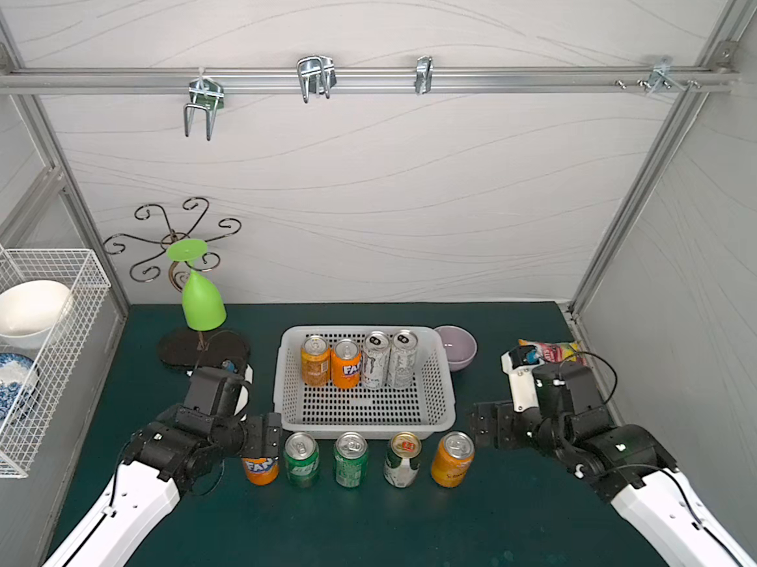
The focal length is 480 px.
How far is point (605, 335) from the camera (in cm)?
119.8
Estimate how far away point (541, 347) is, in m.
1.125
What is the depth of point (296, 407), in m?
1.022
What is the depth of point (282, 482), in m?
0.919
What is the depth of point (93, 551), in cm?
44.5
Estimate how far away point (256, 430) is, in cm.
70.2
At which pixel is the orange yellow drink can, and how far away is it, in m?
(454, 452), 0.865 m
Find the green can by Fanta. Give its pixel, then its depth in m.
(351, 447), 0.863 m
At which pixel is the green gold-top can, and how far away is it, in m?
(401, 467), 0.863 m
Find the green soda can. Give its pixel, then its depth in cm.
(301, 448), 85.7 cm
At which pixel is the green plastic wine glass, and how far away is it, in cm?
(204, 305), 93.8 cm
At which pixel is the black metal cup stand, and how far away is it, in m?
(224, 350), 1.133 m
